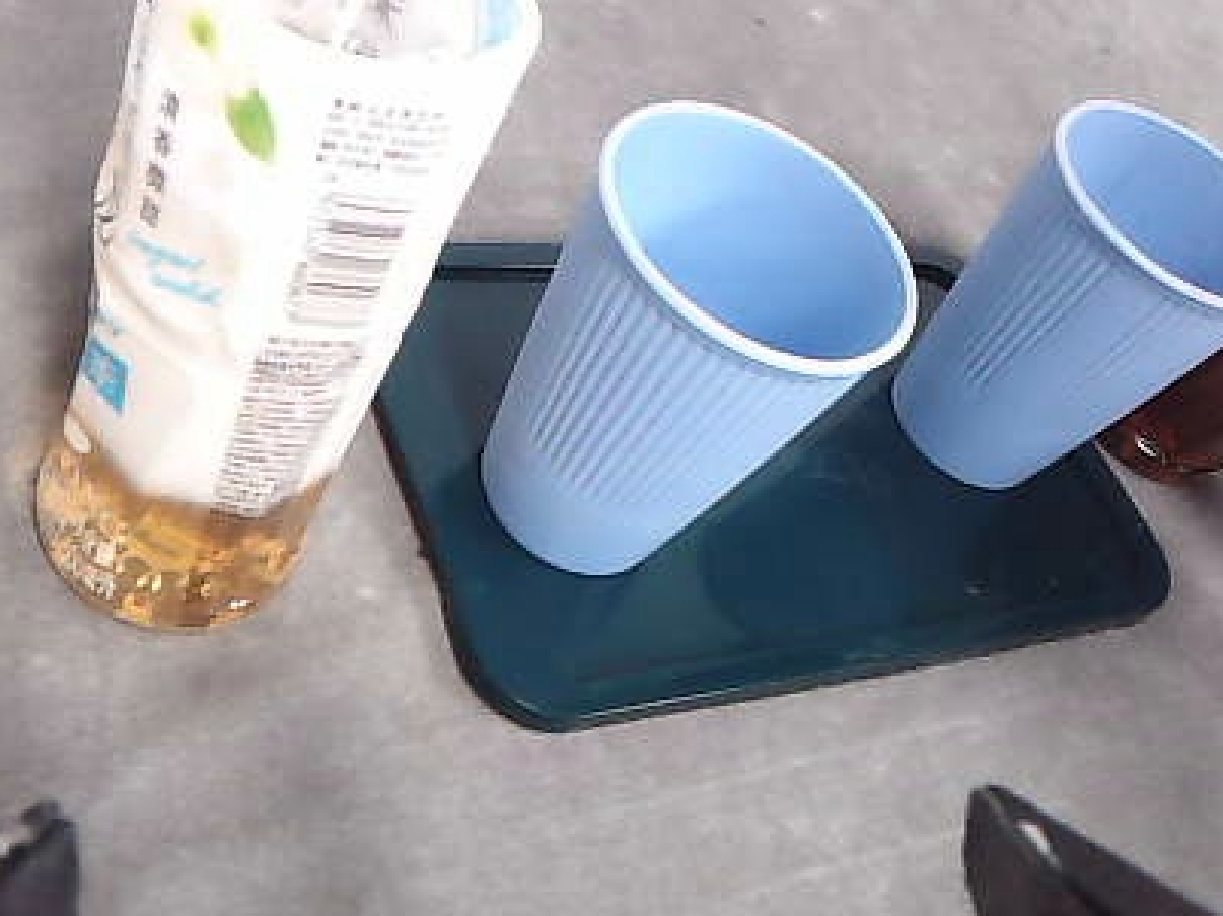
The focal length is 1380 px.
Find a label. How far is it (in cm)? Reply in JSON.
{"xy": [281, 184], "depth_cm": 22.0}
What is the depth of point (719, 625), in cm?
39.2
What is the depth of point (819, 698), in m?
0.396
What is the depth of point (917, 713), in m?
0.406
